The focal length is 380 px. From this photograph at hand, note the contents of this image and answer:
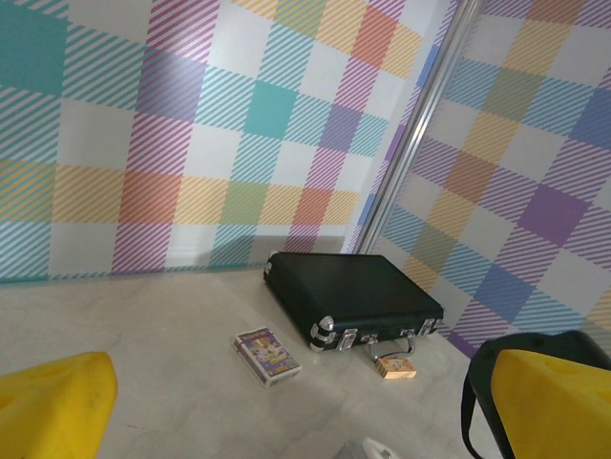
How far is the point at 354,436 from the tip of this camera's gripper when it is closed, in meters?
0.435

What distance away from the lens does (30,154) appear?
0.470 meters

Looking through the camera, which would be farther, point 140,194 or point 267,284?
point 267,284

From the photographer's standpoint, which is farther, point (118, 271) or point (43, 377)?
point (118, 271)

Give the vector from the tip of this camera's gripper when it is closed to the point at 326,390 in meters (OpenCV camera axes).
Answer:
(0.036, 0.186, 0.425)

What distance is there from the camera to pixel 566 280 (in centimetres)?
66.1

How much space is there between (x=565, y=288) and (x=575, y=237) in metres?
0.091

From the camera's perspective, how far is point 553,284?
0.677 meters

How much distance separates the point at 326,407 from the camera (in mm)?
489

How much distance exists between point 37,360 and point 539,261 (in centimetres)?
79.6

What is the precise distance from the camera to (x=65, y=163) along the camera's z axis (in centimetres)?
49.8

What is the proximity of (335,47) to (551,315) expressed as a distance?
0.620 m

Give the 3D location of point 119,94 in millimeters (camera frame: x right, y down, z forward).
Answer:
(-241, -182, 498)

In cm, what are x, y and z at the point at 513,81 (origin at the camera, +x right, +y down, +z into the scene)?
(41.8, -29.2, 72.8)

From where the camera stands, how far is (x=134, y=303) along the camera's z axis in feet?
1.792

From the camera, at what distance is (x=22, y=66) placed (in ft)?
1.398

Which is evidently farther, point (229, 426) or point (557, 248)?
point (557, 248)

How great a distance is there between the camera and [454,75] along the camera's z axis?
0.815m

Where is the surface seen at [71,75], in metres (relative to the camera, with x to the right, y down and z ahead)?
(-0.281, -0.191, 0.456)

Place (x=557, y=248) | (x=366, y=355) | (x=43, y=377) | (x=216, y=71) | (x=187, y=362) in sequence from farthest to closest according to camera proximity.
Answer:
(x=557, y=248) > (x=366, y=355) > (x=216, y=71) > (x=187, y=362) > (x=43, y=377)

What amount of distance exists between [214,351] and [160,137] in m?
0.320

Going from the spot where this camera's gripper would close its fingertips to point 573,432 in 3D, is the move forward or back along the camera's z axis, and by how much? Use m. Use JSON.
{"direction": "back", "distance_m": 0.025}

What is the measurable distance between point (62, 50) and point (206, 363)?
0.423m

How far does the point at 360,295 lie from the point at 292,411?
0.802 ft

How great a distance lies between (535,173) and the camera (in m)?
0.700

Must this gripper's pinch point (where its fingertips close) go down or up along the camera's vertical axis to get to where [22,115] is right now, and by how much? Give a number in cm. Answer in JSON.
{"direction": "up", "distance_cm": 17.4}

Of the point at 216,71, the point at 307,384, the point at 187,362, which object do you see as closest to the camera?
the point at 187,362
